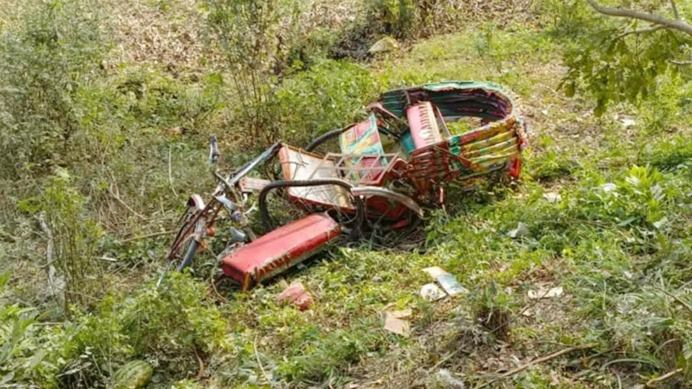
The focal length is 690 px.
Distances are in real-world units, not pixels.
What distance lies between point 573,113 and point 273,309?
14.5 feet

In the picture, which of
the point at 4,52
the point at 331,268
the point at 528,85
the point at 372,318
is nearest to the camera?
the point at 372,318

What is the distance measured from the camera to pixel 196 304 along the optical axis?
14.5ft

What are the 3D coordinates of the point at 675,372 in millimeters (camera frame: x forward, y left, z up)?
(3143, -1492, -806)

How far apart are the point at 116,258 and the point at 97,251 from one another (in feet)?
0.54

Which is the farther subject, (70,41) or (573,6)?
(573,6)

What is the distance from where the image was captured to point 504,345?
3.76 metres

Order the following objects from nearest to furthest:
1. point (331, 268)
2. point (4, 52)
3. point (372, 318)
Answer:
point (372, 318) → point (331, 268) → point (4, 52)

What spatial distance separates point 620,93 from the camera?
192 inches

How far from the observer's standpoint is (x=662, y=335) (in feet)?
11.2

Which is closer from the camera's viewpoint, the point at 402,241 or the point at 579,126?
the point at 402,241

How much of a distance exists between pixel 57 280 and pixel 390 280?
247 centimetres

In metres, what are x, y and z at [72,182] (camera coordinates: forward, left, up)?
(6.57, 2.59, 0.12)

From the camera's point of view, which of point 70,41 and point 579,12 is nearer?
point 70,41

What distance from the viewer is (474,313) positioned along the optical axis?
3.86 m

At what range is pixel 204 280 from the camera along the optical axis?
5.52 metres

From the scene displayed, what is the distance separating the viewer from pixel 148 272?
5.63m

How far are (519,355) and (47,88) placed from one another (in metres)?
5.19

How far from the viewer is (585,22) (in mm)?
5056

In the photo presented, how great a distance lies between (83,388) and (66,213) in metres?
1.25

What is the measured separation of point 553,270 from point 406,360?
1.29 meters

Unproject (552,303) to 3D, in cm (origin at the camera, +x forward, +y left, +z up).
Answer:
(418, -124, -65)

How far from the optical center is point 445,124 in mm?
6540
